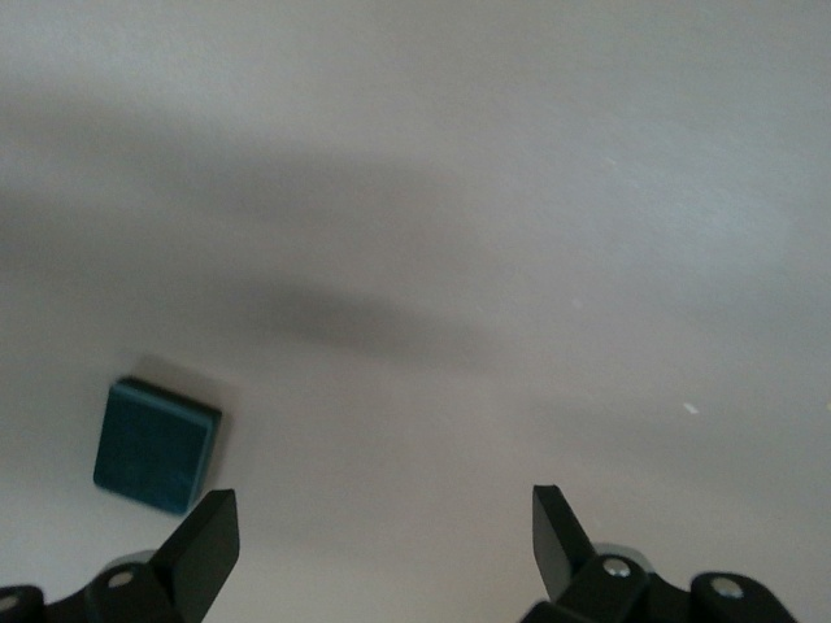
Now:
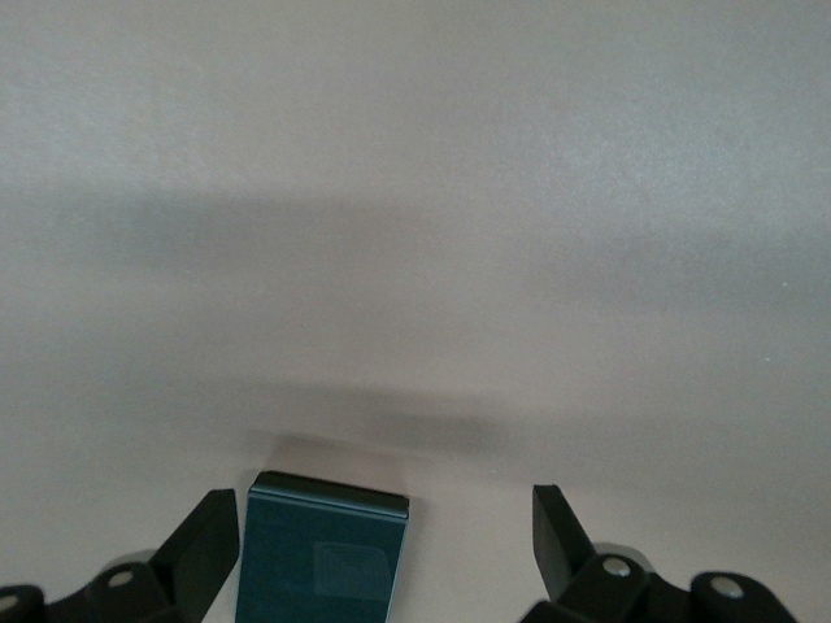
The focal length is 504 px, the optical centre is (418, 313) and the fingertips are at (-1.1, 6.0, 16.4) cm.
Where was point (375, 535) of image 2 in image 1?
[189, 432]
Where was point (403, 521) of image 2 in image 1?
[208, 427]
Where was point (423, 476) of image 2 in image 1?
[233, 400]
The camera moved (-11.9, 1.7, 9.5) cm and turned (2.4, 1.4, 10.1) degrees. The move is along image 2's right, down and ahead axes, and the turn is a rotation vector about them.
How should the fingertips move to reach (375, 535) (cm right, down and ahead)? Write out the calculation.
Match in image 1: (189, 432)
Lens distortion: small
With the camera's turn undone = (189, 432) rotated by (-2.4, -1.4, -10.1) degrees = (198, 496)
Parallax in x = 198 - 375 = -177 px
Pixels from centre = 198 - 418 = -220 px
Depth = (focal length × move right - pixels from centre × move ahead) / parallax = (504 × (-11.9) - (-220) × 9.5) / (-177) = (-5997.6 - (-2090)) / (-177) = -3907.6 / (-177) = 22.1 cm
Right of the camera = (x - centre x) × depth / focal length = (375 - 418) × 22.1 / 504 = -1.9 cm
Down from the camera = (y - centre y) × depth / focal length = (535 - 313) × 22.1 / 504 = 9.7 cm
From the fingertips = (right, down, depth) - fingertips = (-1.9, 9.7, 22.1) - (-1.1, 6.0, 16.4) = (-0.8, 3.7, 5.7) cm
Between the fingers? no
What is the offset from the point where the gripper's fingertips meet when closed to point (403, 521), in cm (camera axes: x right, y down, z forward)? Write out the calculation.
Match in image 1: (208, 427)
Lens distortion: small
With the camera's turn undone = (208, 427) rotated by (-2.4, -1.4, -10.1) degrees = (217, 488)
Parallax in x = 217 - 403 = -186 px
Pixels from centre = 217 - 418 = -201 px
Depth = (focal length × move right - pixels from centre × move ahead) / parallax = (504 × (-11.9) - (-201) × 9.5) / (-186) = (-5997.6 - (-1909.5)) / (-186) = -4088.1 / (-186) = 22.0 cm
Right of the camera = (x - centre x) × depth / focal length = (403 - 418) × 22.0 / 504 = -0.7 cm
Down from the camera = (y - centre y) × depth / focal length = (521 - 313) × 22.0 / 504 = 9.1 cm
From the fingertips = (right, down, depth) - fingertips = (-0.7, 9.1, 22.0) - (-1.1, 6.0, 16.4) = (0.4, 3.1, 5.6) cm
Between the fingers? no
